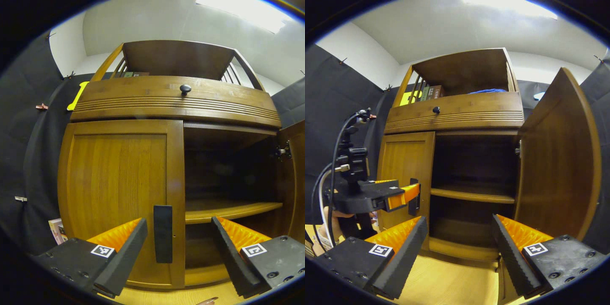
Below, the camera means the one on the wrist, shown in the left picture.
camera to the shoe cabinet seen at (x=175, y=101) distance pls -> The range from the camera to the shoe cabinet seen at (x=175, y=101) is 27.5 centimetres.
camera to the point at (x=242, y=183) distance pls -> The range from the camera to the point at (x=242, y=183) is 41.2 centimetres.
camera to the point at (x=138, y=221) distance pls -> The range from the camera to the point at (x=138, y=221) is 14.5 centimetres.
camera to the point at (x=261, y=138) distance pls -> The range from the camera to the point at (x=261, y=138) is 28.5 centimetres.
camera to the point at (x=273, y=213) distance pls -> The range from the camera to the point at (x=273, y=213) is 22.9 centimetres.
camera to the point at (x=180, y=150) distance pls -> The range from the camera to the point at (x=180, y=150) is 24.8 centimetres.
